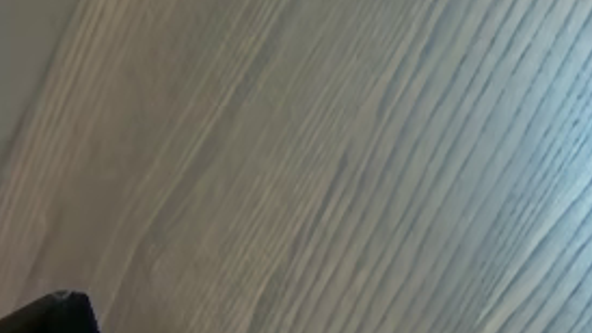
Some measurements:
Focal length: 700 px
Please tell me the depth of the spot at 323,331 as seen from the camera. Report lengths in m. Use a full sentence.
From the viewpoint of this photo, the spot at 323,331 is 0.44 meters away.
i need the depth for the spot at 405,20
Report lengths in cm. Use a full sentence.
The spot at 405,20 is at a depth of 39 centimeters.
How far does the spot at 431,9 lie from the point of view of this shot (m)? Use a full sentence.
Seen from the camera, the spot at 431,9 lies at a depth of 0.38 meters.
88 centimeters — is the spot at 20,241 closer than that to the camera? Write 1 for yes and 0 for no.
1
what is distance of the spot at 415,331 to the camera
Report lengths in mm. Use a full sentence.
The estimated depth of the spot at 415,331 from the camera is 400 millimeters.
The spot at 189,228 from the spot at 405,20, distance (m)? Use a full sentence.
The direct distance between the spot at 189,228 and the spot at 405,20 works out to 0.21 meters.
